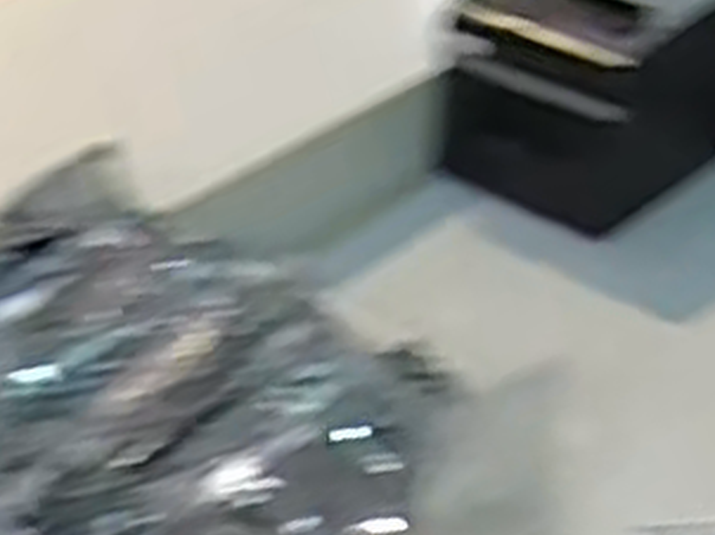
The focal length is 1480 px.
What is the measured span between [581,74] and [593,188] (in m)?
0.072

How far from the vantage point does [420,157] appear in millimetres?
990

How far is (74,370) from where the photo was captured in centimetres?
65.0

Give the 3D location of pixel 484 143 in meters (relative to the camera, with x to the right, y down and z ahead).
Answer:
(0.080, -0.078, 0.938)

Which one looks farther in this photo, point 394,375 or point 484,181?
point 484,181

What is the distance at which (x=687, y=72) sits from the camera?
899mm

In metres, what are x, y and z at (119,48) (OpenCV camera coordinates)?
(-0.188, -0.173, 1.195)

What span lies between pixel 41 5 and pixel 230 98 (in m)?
0.161

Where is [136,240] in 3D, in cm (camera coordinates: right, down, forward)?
(-10.4, -1.3, 70.6)

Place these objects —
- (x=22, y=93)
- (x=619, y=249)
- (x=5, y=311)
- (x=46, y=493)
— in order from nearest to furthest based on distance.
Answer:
(x=46, y=493), (x=5, y=311), (x=619, y=249), (x=22, y=93)

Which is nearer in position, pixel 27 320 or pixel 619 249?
pixel 27 320

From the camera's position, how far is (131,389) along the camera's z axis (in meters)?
0.625

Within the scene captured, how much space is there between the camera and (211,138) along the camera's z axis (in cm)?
119.6

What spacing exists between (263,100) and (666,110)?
1.324 ft

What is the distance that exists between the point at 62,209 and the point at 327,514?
0.220 meters

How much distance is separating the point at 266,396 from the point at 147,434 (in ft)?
0.197

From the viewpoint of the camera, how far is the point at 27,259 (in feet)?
2.261

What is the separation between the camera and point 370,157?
3.323ft

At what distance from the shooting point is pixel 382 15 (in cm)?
120.0

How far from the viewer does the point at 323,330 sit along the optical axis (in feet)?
2.192

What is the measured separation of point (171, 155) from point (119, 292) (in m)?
0.516

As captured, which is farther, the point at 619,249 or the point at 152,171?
the point at 152,171

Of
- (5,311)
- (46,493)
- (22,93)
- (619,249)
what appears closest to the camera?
(46,493)
